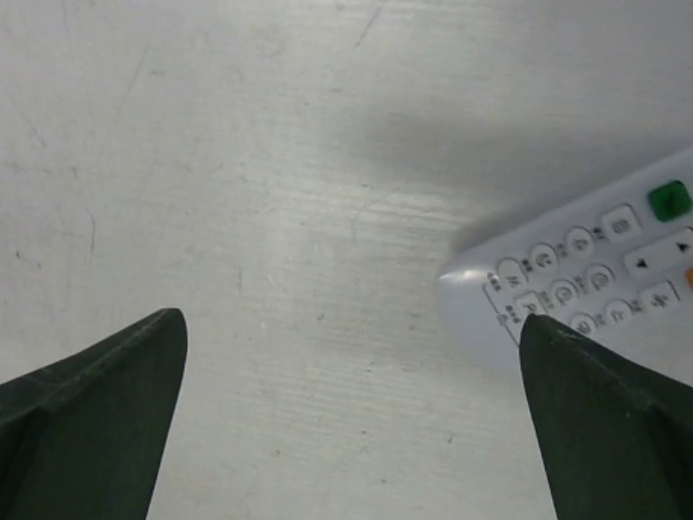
Compared to the remote control at (624, 268), how much farther from the lens is the spot at (67, 120)? Round it.
Roughly 0.06 m.
What's the depth to the spot at (534, 47)? Round it.
Roughly 0.17 m.
Is it the case that the spot at (489, 414) is closer to the camera than the spot at (100, 316)? Reply YES or NO.
YES.
What distance is the spot at (8, 239) from the camera at? Round it.
Roughly 0.27 m.
